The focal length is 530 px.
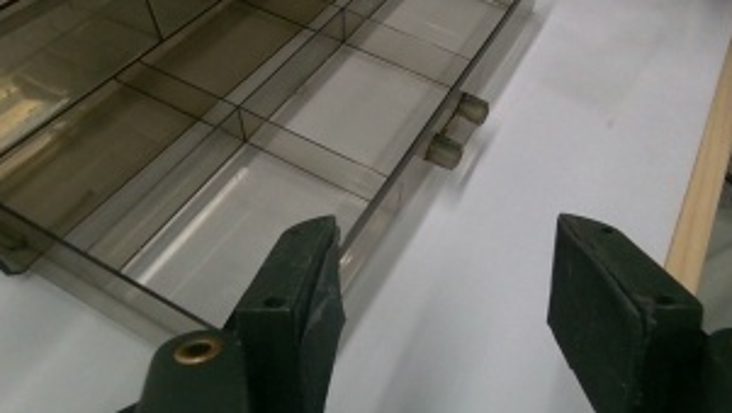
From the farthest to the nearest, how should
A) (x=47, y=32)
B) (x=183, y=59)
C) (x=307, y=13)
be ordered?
(x=307, y=13) > (x=183, y=59) > (x=47, y=32)

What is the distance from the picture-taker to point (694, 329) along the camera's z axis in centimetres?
6.0

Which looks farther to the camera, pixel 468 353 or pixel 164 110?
pixel 164 110

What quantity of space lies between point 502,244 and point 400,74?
9.5cm

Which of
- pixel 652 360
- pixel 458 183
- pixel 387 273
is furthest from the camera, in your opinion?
pixel 458 183

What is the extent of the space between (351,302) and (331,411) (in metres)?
0.035

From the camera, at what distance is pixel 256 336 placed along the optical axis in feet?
0.219

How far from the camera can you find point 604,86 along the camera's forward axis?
0.239 metres

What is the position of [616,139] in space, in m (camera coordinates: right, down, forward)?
(0.107, -0.028, 0.219)

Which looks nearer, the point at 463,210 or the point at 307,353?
the point at 307,353

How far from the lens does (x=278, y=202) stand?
19.4 centimetres

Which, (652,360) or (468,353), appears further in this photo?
(468,353)

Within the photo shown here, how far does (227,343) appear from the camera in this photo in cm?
6.7

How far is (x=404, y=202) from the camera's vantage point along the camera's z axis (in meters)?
0.192

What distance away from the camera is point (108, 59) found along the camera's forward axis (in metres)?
0.170

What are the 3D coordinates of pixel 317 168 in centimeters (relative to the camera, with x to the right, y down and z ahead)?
(-1.8, -1.4, 20.2)

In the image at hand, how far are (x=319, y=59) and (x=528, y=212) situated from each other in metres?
0.116

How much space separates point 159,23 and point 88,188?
63 mm

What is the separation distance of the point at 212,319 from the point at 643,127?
7.55 inches

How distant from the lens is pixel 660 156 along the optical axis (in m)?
0.215

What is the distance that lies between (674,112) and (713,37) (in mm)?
70

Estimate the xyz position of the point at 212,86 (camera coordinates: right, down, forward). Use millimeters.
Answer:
(-63, -50, 225)

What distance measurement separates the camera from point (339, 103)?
0.225 m
